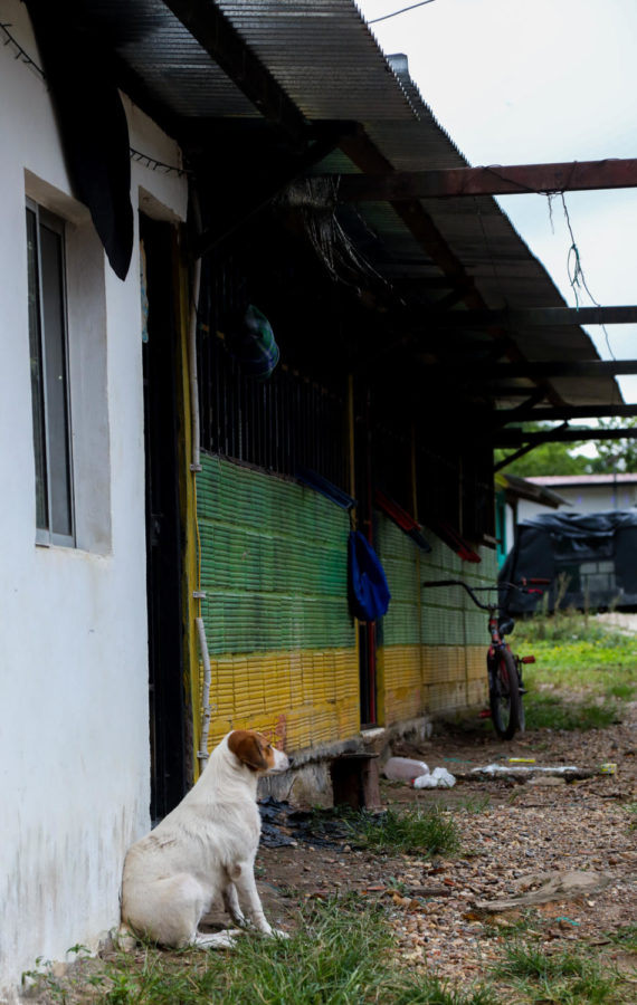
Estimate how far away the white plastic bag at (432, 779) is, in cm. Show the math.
Opposite edges: (413, 782), (455, 780)
Real size ~ 33.1 cm
Size in the image = sqrt((455 - 413)**2 + (782 - 780)**2) = 42 px
Focal length ~ 1250 px
Depth = focal length * real size / size in the image = 1250 * 33.1 / 42 = 985.1 cm
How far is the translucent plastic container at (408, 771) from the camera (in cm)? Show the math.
Opposite edges: (382, 768), (429, 771)
Real size ~ 38.4 cm
Size in the image = sqrt((429 - 382)**2 + (771 - 768)**2) = 47 px
Depth = focal length * real size / size in the image = 1250 * 38.4 / 47 = 1021.3 cm
